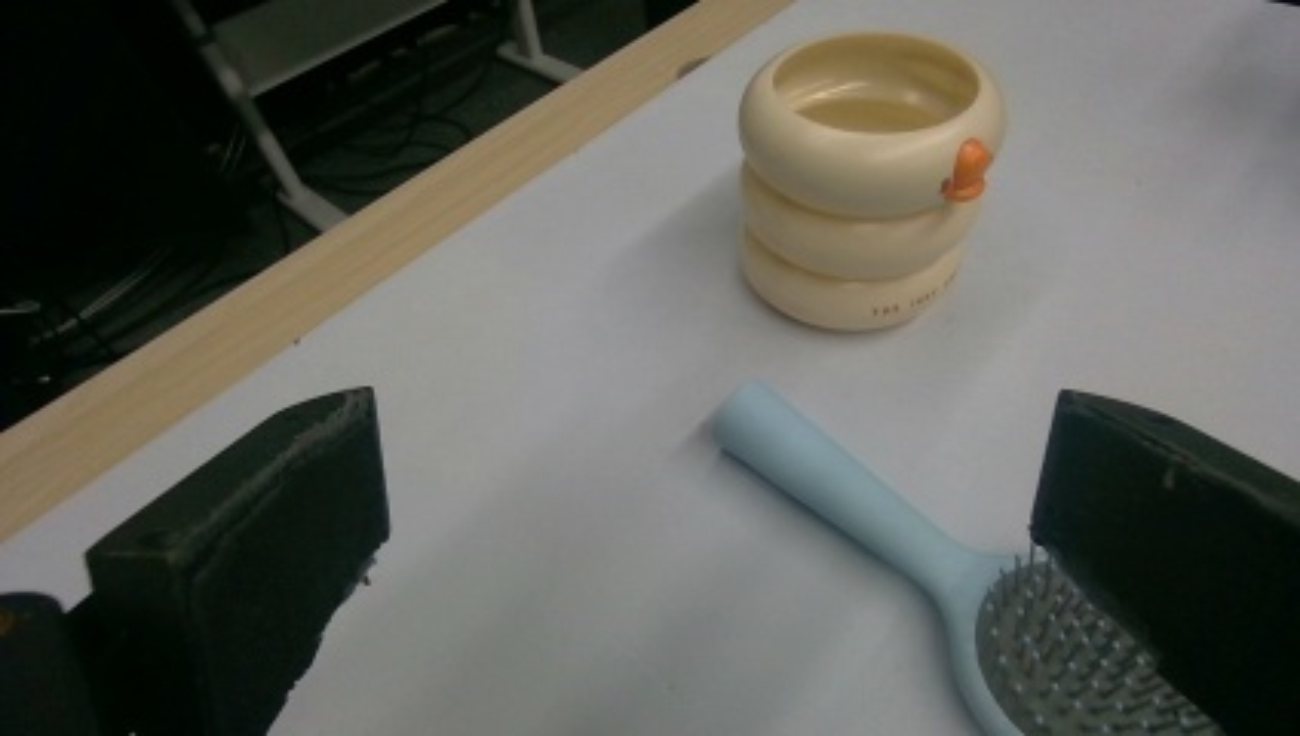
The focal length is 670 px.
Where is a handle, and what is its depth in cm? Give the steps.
Position in the image: (764, 433)
Edge pixels: (725, 401), (950, 581)
Apparent span = √((950 − 725)² + (581 − 401)²) = 288 px
Physical span ≈ 10.0 cm
Distance = focal length × physical span / apparent span = 670 × 10.0 / 288 = 23.3 cm
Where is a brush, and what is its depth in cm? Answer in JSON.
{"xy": [1053, 673], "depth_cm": 19.5}
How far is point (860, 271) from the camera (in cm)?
27.3
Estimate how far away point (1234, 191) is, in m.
0.346
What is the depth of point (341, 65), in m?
1.870
